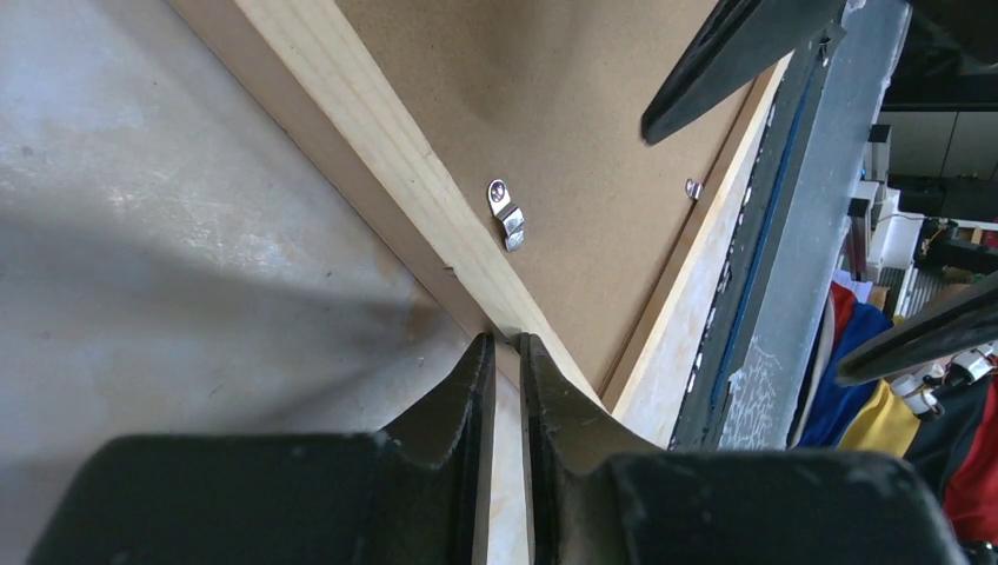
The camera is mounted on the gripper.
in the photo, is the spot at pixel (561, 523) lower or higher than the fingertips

lower

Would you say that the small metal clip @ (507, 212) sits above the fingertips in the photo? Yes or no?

yes

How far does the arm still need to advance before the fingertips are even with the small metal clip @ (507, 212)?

1.3 inches

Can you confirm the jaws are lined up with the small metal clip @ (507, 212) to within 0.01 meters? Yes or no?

no

